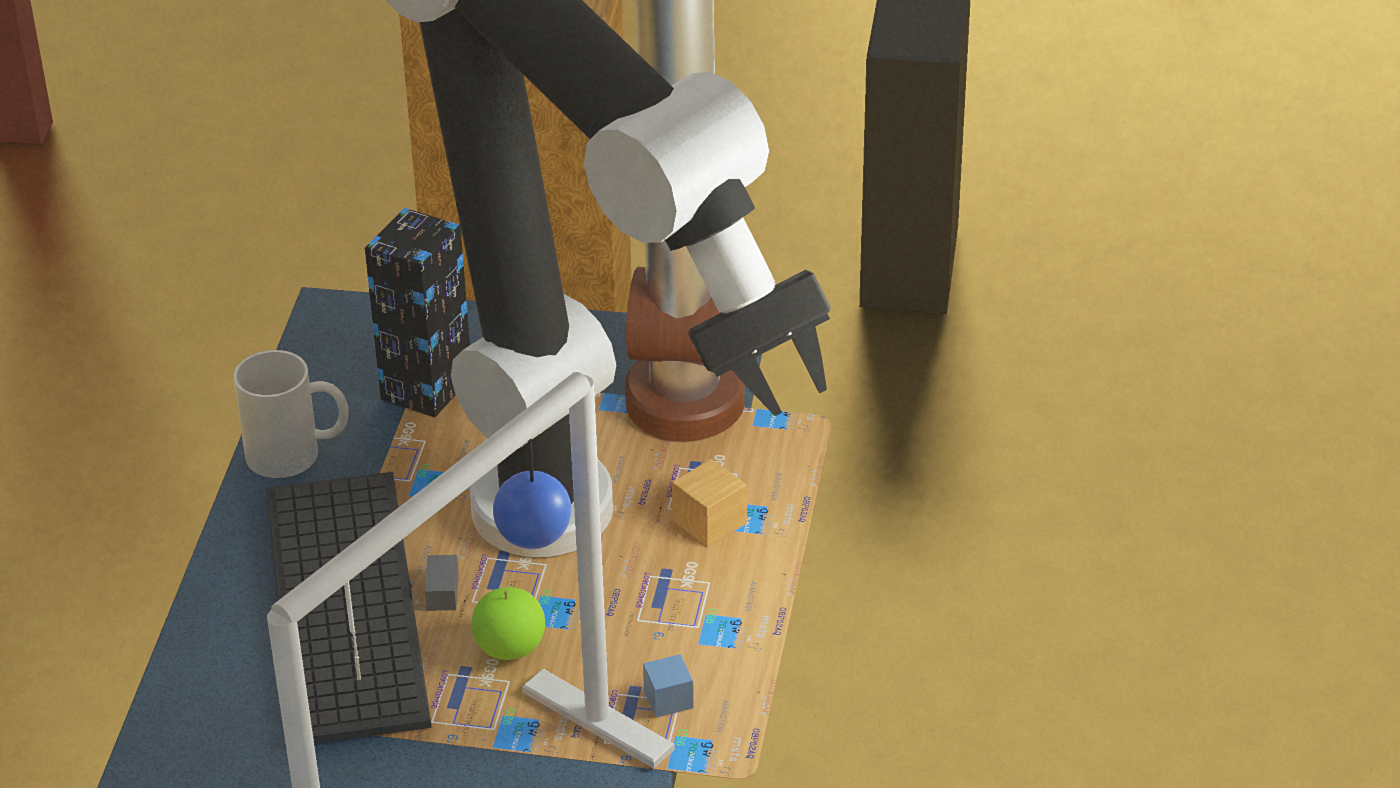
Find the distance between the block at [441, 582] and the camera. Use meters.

2.83 m

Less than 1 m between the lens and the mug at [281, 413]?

nope

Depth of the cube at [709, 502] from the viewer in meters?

2.87 m

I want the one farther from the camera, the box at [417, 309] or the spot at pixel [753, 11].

the spot at pixel [753, 11]

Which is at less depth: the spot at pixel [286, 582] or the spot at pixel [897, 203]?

the spot at pixel [286, 582]

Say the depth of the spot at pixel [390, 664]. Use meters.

2.76 m

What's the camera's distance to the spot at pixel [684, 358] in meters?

2.98 m

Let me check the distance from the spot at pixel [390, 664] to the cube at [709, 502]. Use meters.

0.36 m

